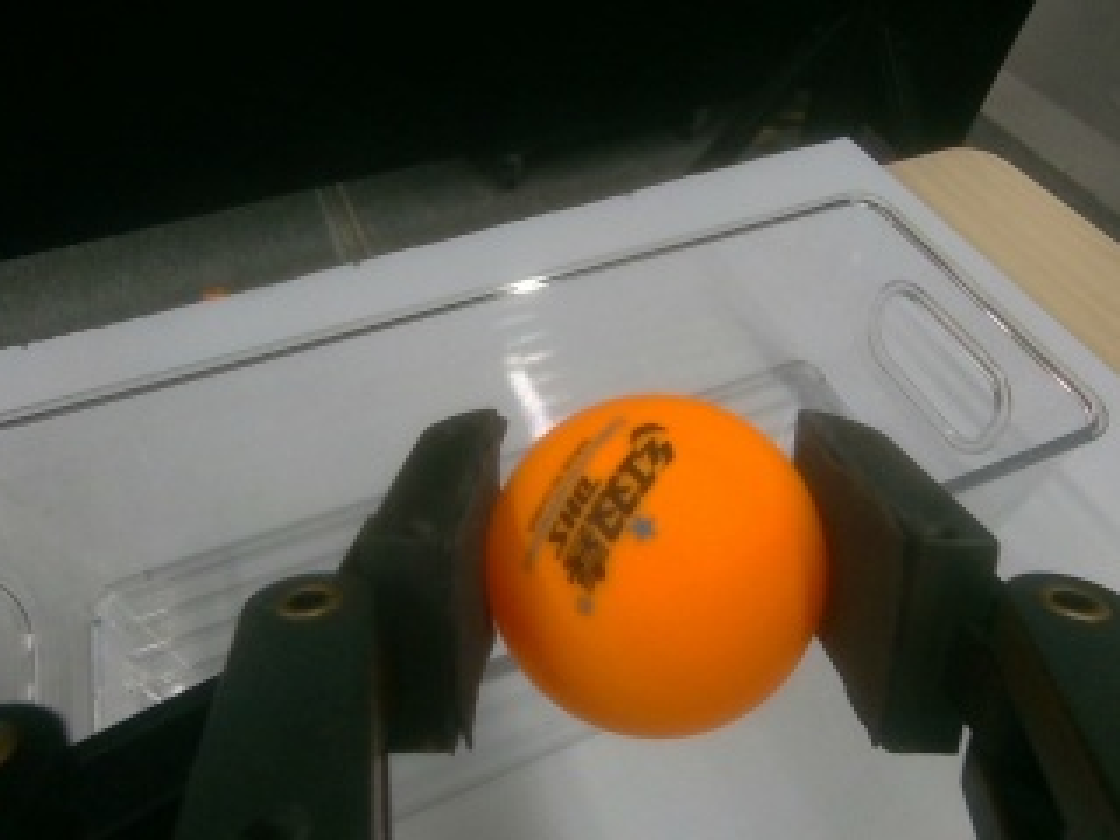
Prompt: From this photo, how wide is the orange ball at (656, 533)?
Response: around 3.6cm

